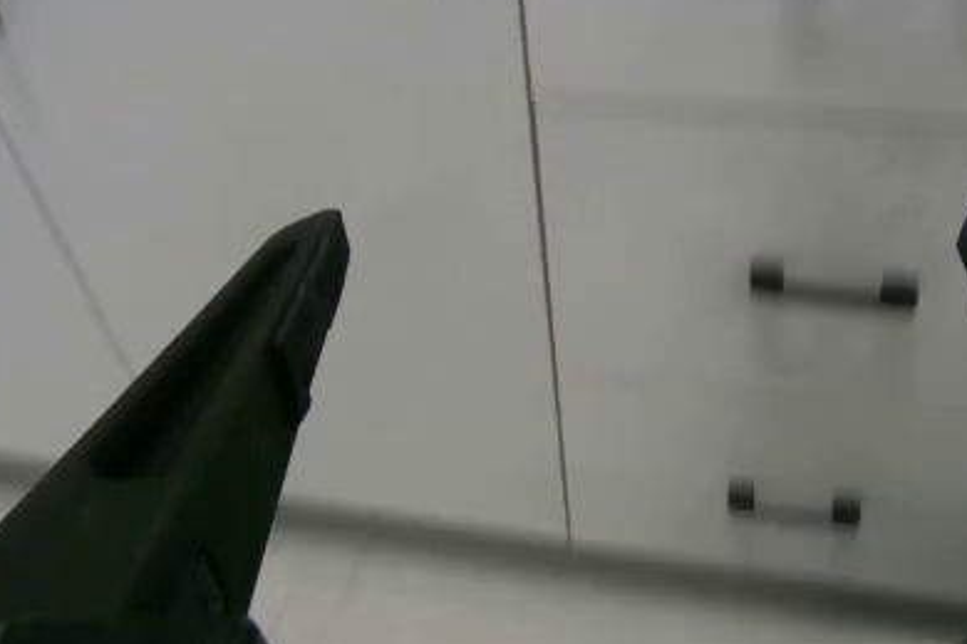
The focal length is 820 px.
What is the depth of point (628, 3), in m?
0.423
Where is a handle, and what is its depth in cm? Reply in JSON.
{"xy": [893, 295], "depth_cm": 49.0}
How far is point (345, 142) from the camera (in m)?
0.509
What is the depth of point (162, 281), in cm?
62.0
